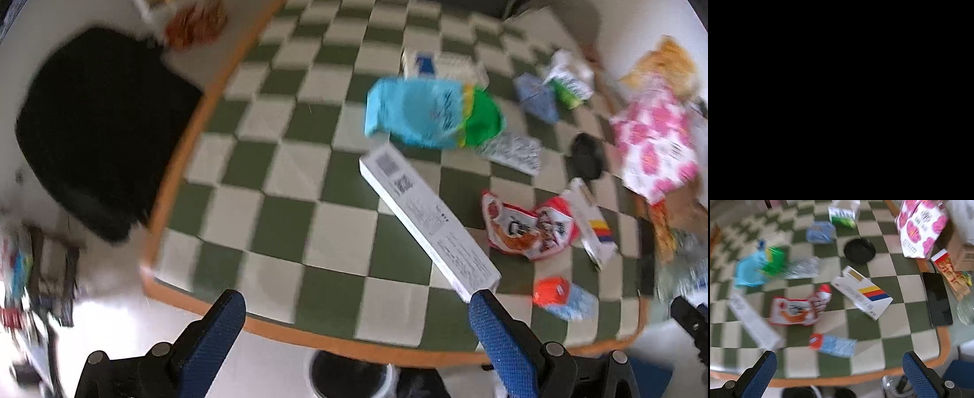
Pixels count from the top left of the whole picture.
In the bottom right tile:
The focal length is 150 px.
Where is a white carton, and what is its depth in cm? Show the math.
Location: (861, 296)
Endpoints: (840, 275), (884, 310)
Size in pixels = √((884 - 840)² + (310 - 275)²) = 56 px
Actual size ≈ 14.2 cm
Depth = focal length × actual size / size in pixels = 150 × 14.2 / 56 = 38.0 cm
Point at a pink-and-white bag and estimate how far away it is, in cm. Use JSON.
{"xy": [921, 219], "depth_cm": 27.7}
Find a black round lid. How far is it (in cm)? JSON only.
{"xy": [859, 251], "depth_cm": 40.4}
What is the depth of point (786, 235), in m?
0.459
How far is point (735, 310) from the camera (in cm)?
34.3
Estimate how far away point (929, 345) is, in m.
0.312
